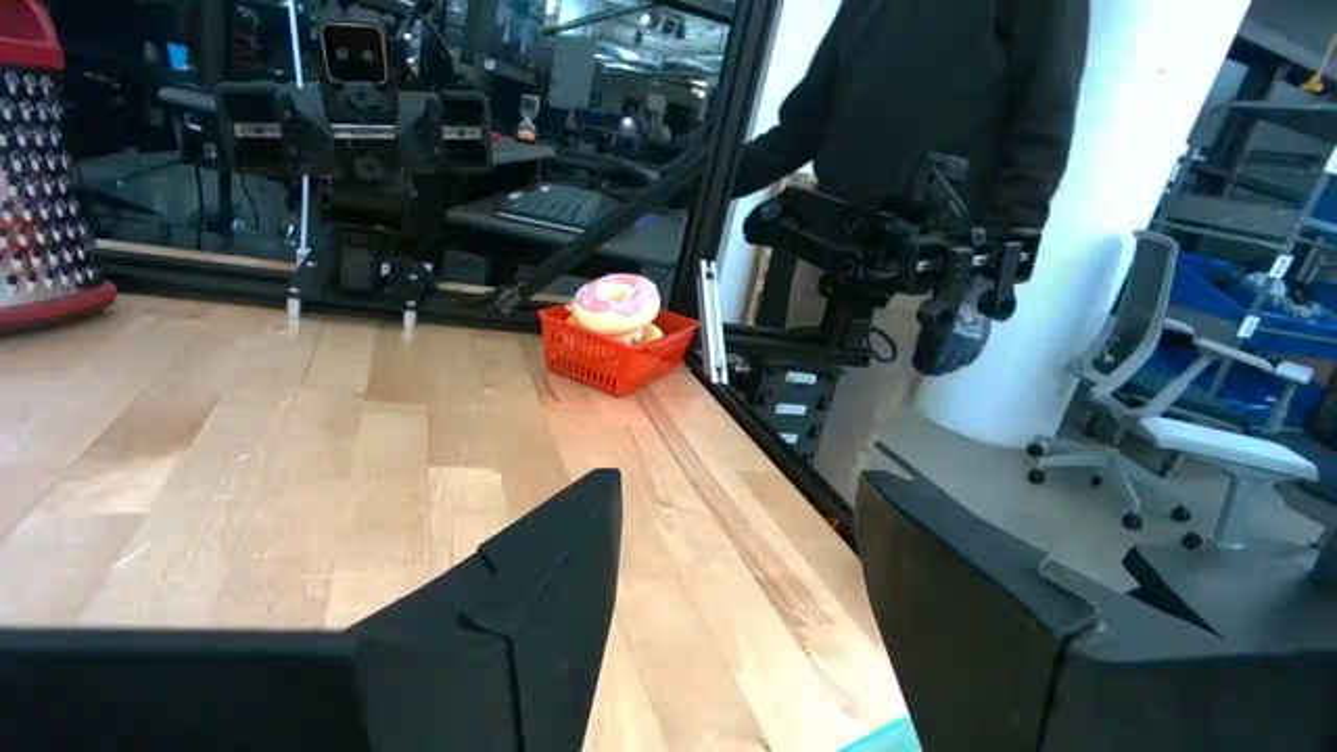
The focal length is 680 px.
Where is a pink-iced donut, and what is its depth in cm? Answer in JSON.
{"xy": [615, 306], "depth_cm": 62.6}
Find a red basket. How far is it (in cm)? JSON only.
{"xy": [606, 364], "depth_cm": 63.4}
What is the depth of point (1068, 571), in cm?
7.1
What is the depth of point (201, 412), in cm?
45.4
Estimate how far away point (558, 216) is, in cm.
103.3
